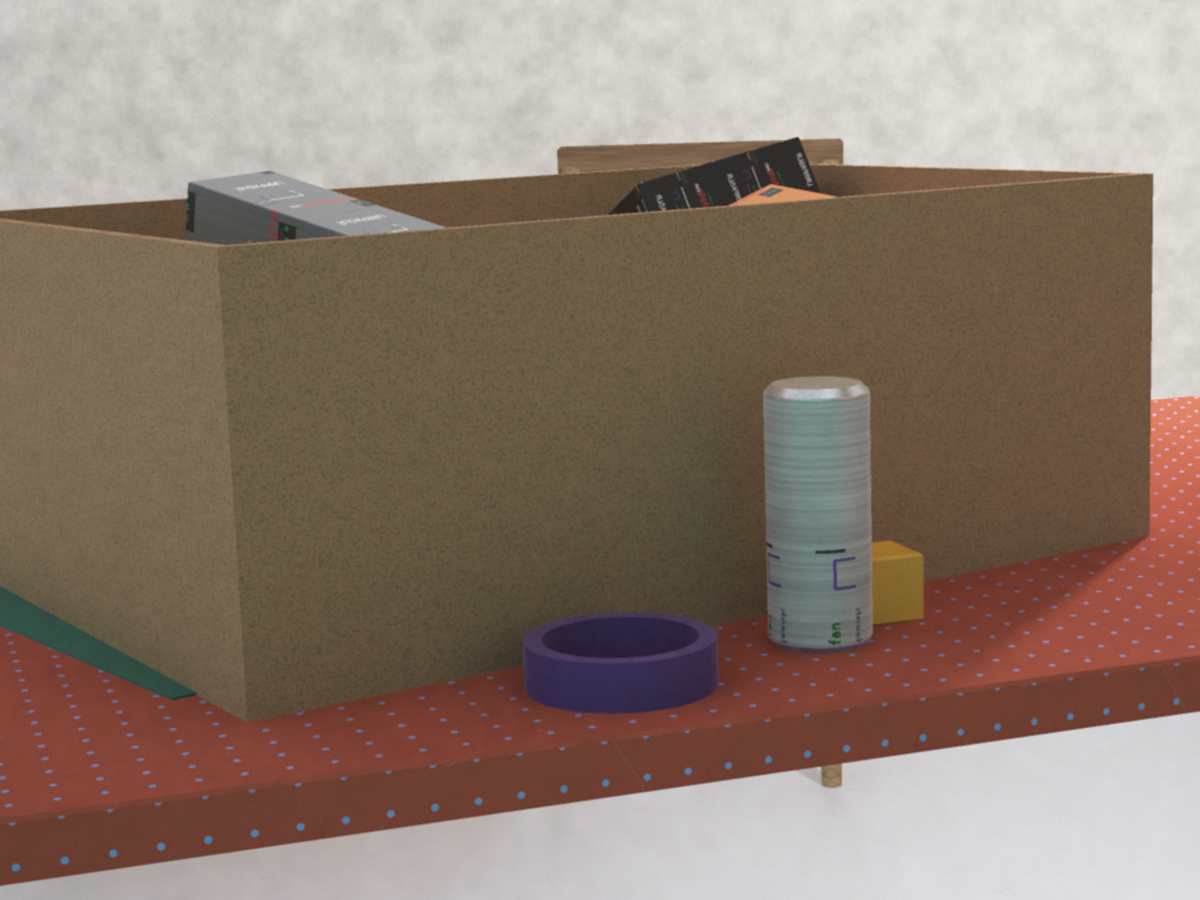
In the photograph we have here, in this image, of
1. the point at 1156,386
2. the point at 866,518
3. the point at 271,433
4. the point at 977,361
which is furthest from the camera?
the point at 1156,386

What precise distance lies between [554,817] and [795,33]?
156.7 cm

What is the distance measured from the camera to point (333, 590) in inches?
40.35

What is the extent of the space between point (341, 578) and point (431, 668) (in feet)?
0.228

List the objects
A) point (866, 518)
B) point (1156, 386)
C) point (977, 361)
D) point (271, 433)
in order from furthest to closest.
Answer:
point (1156, 386) → point (977, 361) → point (866, 518) → point (271, 433)

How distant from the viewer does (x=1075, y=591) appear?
1201 millimetres

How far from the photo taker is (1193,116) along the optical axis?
3.712 meters

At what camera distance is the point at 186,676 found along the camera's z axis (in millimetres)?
1065

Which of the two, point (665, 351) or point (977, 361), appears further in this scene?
point (977, 361)

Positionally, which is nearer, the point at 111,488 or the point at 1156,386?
the point at 111,488

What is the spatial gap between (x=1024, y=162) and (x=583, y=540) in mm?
2815

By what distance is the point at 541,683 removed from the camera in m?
1.020

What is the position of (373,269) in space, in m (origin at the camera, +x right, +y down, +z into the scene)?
(-0.106, -0.084, 1.015)

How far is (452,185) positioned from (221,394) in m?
0.522

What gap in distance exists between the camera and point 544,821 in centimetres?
283.6

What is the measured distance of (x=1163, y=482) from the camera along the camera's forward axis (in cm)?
149.3

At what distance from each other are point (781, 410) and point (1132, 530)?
34.9cm

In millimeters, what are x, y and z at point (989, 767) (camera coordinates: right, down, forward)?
(534, 436, 2990)

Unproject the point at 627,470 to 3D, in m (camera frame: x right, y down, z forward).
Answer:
(0.014, 0.010, 1.110)

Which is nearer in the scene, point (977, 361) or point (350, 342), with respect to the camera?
point (350, 342)

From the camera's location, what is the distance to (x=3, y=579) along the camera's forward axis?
1.290 meters

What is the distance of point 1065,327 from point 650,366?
0.295 meters

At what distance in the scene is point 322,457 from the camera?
1.013 meters
